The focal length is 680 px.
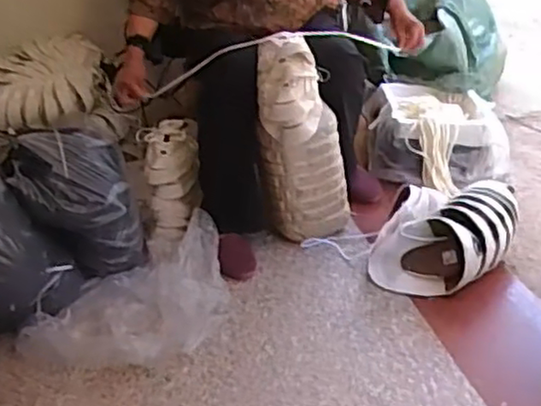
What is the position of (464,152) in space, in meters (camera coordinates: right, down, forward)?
(0.484, -0.127, 1.727)

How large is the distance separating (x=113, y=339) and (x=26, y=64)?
895 millimetres

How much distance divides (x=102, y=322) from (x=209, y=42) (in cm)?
89.6

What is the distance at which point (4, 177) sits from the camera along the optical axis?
1372 millimetres

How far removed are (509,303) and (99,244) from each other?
82.7cm

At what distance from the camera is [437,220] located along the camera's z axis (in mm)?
1383

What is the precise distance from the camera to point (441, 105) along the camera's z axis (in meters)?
1.802

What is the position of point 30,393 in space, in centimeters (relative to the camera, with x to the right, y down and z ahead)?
(-43.0, 34.1, 121.0)

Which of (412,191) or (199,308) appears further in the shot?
(412,191)

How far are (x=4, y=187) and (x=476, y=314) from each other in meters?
0.959

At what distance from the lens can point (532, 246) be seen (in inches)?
59.55

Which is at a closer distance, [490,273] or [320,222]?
[490,273]

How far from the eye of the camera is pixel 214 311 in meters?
1.346

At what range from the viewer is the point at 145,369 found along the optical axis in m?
1.233

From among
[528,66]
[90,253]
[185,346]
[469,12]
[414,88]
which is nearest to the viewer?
[185,346]

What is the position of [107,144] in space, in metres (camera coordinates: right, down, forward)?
(-0.365, -0.130, 1.506)

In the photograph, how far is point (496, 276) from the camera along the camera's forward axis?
1369 millimetres

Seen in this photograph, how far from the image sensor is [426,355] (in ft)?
3.977

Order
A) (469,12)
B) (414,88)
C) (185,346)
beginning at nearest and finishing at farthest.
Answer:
1. (185,346)
2. (414,88)
3. (469,12)

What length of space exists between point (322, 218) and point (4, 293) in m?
0.693

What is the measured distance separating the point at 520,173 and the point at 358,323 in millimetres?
750

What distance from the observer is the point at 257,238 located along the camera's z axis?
1615mm

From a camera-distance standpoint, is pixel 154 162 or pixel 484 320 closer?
pixel 484 320
